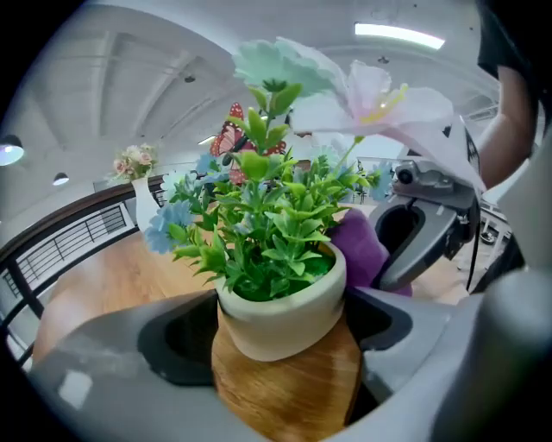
Q: How far is the point at (335, 280) from me, looking through this camera, in millimeters? Use a full sentence.
A: The distance between the lens and the point at (335, 280) is 93 mm.
Q: How far is the point at (245, 110) from me, looking through this camera, in millimeters? Use a full sentence.
A: The distance between the lens and the point at (245, 110) is 3241 mm.
Q: How far is the point at (272, 230) from me, looking through this camera, in millimeters? Use a full sentence.
A: The distance between the lens and the point at (272, 230) is 101 mm.
Q: How far is the point at (191, 116) from me, looking through this camera, in millimeters? Use a full sentence.
A: The distance between the lens and the point at (191, 116) is 3026 mm.
Q: How far is the point at (169, 294) from me, looking through this camera, in millimeters? Use a full sentence.
A: The distance between the lens and the point at (169, 294) is 147 mm.
Q: How far is the point at (195, 266) from me, looking through this camera, in millimeters? Use a full sentence.
A: The distance between the lens and the point at (195, 266) is 213 mm.
Q: How far from the camera would you say the point at (251, 280) is, in millimeters? Use a full sentence.
A: The distance between the lens and the point at (251, 280) is 97 mm.
